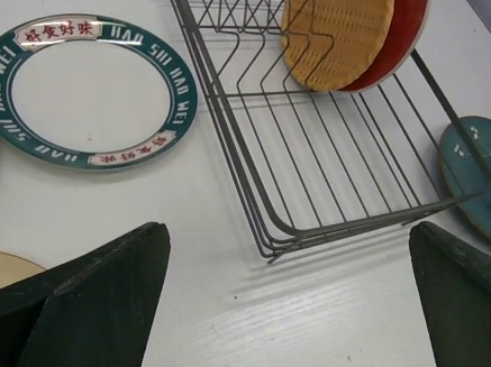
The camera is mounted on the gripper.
**If the rack at <329, 167> were pushed to the right in the image, would it end up nearer the photo's centre?**
no

**If the rack at <329, 167> were pushed a little toward the left edge of the frame, would it get farther from the centre?**
no

